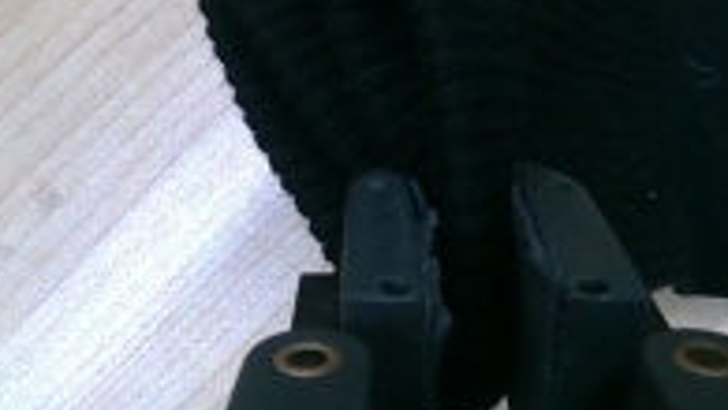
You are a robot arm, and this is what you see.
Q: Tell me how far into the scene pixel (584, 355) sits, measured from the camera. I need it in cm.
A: ~8 centimetres
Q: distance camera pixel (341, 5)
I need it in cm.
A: ~10 centimetres
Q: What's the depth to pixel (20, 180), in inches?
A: ~8 inches
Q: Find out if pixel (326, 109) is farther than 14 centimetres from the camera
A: no
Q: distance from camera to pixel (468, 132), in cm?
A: ~10 centimetres
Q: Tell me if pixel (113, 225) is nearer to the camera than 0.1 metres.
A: no
